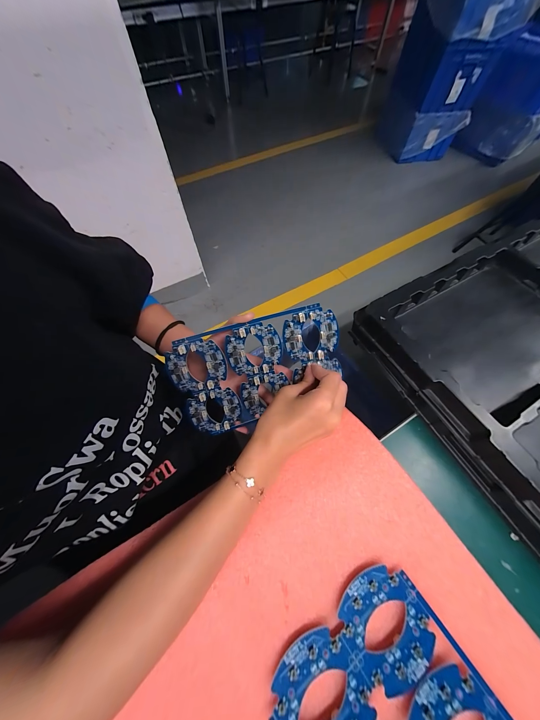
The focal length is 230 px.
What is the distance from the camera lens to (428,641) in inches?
6.99

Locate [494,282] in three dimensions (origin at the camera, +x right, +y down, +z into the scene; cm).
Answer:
(32.1, -11.0, 32.7)

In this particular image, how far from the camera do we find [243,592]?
19.3 cm

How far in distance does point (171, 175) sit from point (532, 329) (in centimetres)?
102.4

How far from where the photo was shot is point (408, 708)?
0.165 metres

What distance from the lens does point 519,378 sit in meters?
0.263

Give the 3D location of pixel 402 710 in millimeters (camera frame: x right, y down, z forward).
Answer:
(95, 253, 165)

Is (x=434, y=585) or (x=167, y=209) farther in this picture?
(x=167, y=209)

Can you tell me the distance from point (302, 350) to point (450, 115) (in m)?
2.389

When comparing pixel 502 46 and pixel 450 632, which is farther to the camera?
pixel 502 46

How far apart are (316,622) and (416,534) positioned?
0.113 meters

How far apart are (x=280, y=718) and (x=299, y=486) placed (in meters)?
0.143

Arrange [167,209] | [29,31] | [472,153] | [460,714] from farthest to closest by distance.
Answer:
[472,153]
[167,209]
[29,31]
[460,714]

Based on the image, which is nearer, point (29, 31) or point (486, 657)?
point (486, 657)

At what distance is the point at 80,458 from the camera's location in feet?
0.612

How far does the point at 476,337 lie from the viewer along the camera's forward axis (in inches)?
11.32

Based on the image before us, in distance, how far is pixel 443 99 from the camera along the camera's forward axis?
1.482 m

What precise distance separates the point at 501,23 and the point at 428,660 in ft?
8.025

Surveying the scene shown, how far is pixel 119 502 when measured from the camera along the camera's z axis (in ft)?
0.893

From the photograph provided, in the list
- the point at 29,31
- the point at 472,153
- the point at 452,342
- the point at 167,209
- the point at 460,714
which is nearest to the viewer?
the point at 460,714

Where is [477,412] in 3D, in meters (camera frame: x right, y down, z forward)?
(0.203, 0.052, 0.225)

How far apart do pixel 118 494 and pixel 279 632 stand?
21.3 cm

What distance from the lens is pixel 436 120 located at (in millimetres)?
1565
